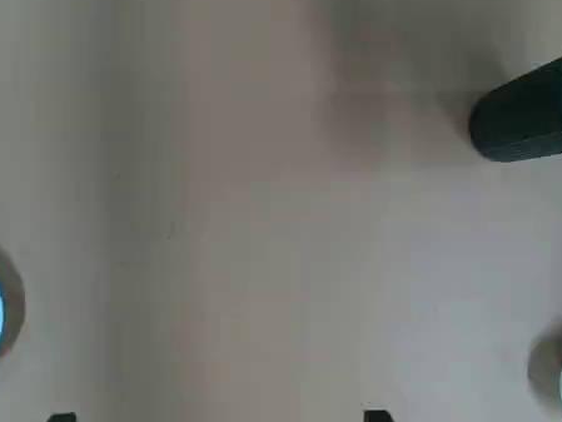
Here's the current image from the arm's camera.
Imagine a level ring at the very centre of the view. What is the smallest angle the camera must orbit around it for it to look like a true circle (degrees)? Around 5 degrees
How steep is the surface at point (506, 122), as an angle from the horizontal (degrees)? Around 89 degrees
